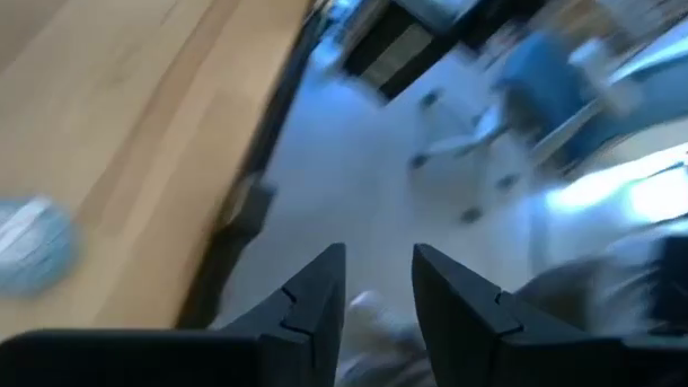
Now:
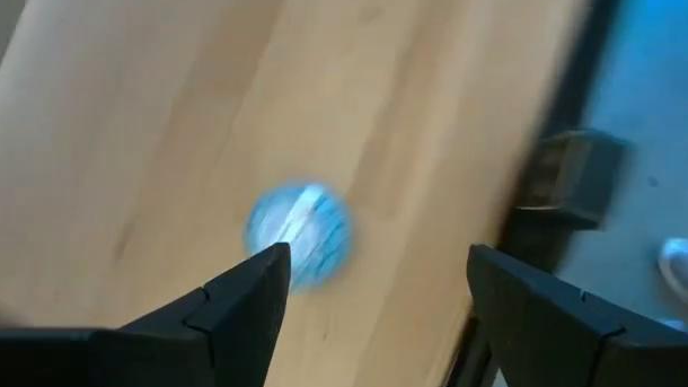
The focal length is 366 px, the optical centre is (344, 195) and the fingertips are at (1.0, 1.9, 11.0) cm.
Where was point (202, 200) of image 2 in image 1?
out of view
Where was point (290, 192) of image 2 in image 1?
[11, 204]
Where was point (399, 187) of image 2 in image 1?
[125, 212]
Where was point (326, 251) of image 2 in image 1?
[48, 252]
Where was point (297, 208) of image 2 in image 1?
[20, 215]
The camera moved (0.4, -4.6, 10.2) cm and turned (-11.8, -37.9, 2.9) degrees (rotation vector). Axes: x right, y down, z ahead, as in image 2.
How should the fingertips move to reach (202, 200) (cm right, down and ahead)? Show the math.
Match in image 1: out of view, so can't triangulate
Depth by eye ~ 25.1 cm
Right of the camera = (x - centre x) * depth / focal length = (202 - 344) * 25.1 / 366 = -9.7 cm
Down from the camera = (y - centre y) * depth / focal length = (200 - 195) * 25.1 / 366 = 0.3 cm
From the fingertips = (right, down, depth) - fingertips = (-9.7, 0.3, 25.1) - (1.0, 1.9, 11.0) = (-10.7, -1.6, 14.1) cm
If I closed now, would that point be between the fingertips? no
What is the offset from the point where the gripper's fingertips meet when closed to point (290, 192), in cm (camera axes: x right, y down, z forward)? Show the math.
Match in image 1: (11, 204)
Lens distortion: small
Without the rotation = (11, 204) rotated by (11.8, 37.9, -2.9) degrees = (314, 140)
Shift in y = 140 - 192 = -52 px
Pixels from centre = 140 - 195 = -55 px
Depth = (focal length * move down - pixels from centre * move ahead) / shift = (366 * (-4.6) - (-55) * 10.2) / (-52) = (-1683.6 - (-561)) / (-52) = -1122.6 / (-52) = 21.6 cm
Right of the camera = (x - centre x) * depth / focal length = (290 - 344) * 21.6 / 366 = -3.2 cm
Down from the camera = (y - centre y) * depth / focal length = (192 - 195) * 21.6 / 366 = -0.2 cm
From the fingertips = (right, down, depth) - fingertips = (-3.2, -0.2, 21.6) - (1.0, 1.9, 11.0) = (-4.2, -2.1, 10.6) cm
If I closed now, would that point be between the fingertips? no
